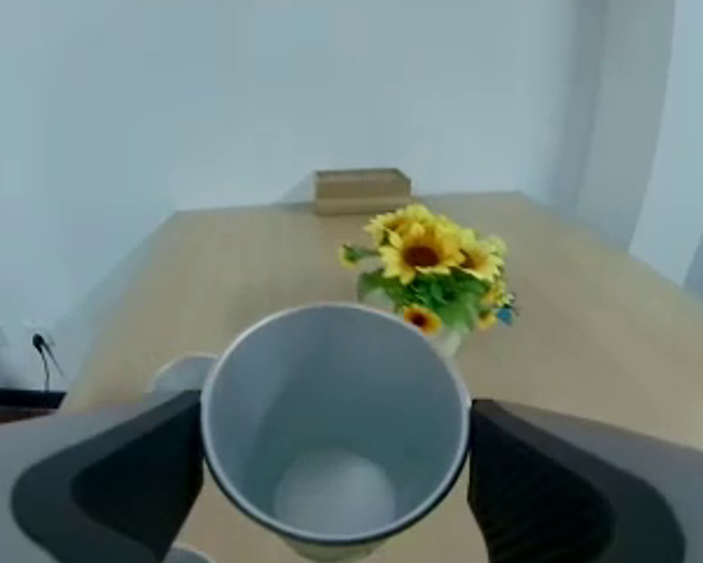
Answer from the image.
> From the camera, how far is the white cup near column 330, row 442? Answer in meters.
0.119 m
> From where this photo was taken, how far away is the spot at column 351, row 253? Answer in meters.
0.423 m
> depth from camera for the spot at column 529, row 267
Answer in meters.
0.621 m
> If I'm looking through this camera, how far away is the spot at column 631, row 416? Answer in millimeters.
339 mm
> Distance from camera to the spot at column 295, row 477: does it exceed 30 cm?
no
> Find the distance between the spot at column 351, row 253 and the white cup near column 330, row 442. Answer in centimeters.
31.7 cm
